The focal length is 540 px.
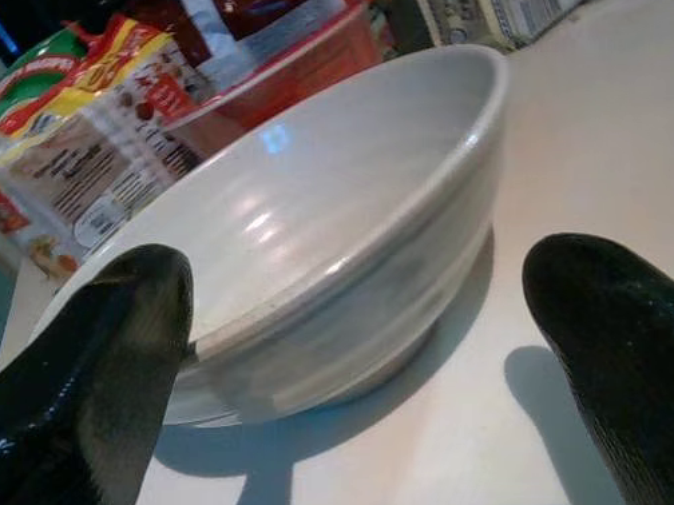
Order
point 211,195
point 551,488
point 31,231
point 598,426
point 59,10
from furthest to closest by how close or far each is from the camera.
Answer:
1. point 59,10
2. point 31,231
3. point 211,195
4. point 551,488
5. point 598,426

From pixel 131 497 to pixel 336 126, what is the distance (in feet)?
0.564

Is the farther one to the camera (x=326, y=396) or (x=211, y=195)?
(x=211, y=195)

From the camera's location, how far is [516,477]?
12.0 cm

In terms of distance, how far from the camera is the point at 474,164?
0.112m

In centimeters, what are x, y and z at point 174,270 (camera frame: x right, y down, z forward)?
(-2.8, 0.3, 9.3)

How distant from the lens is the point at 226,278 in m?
0.214

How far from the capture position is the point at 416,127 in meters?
0.191

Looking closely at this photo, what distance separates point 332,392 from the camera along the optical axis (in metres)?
0.131

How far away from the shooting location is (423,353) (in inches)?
6.64

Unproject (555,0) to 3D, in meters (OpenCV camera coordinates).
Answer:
(0.143, -0.165, 0.344)

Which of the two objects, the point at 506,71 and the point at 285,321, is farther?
the point at 506,71

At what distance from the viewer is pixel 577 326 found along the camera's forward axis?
88 millimetres

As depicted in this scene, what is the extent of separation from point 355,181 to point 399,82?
0.143 ft

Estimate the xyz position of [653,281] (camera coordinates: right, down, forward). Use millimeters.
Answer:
(44, 4, 76)

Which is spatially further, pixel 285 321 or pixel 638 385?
pixel 285 321

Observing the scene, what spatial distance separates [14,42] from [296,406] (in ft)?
1.446

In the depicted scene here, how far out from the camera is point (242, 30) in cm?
35.2

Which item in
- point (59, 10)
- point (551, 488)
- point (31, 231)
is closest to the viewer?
point (551, 488)

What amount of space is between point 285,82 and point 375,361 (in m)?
0.161

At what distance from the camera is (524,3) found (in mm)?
335

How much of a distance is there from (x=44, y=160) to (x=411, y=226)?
0.257 metres

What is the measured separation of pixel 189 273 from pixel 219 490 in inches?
3.82
